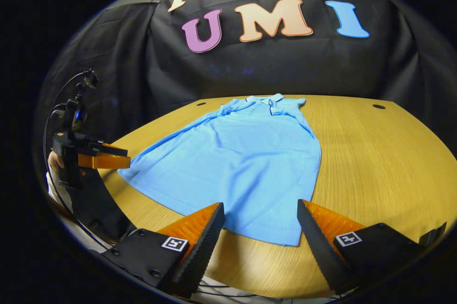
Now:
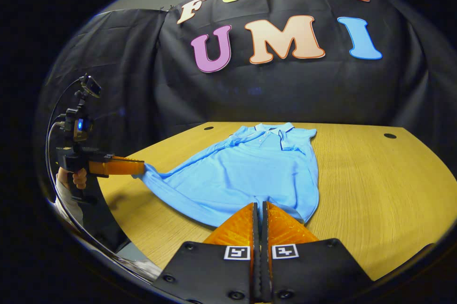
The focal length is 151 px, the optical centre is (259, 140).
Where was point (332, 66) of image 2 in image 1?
[320, 42]
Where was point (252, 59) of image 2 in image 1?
[242, 38]
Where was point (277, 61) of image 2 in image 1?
[266, 39]
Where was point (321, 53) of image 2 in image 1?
[309, 31]
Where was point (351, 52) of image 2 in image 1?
[338, 30]
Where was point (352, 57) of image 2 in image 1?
[340, 35]
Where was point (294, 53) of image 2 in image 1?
[283, 31]
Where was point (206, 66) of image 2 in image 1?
[197, 46]
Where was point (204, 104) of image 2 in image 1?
[196, 82]
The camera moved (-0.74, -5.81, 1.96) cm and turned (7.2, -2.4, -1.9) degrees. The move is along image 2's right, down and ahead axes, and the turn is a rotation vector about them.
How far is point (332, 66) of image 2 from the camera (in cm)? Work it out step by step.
Match in image 1: (320, 42)
Lens distortion: too large to triangulate
Depth by eye ≈ 54.3 cm
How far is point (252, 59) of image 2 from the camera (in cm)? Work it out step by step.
Match in image 1: (242, 38)
Lens distortion: too large to triangulate
Depth by eye ≈ 64.6 cm
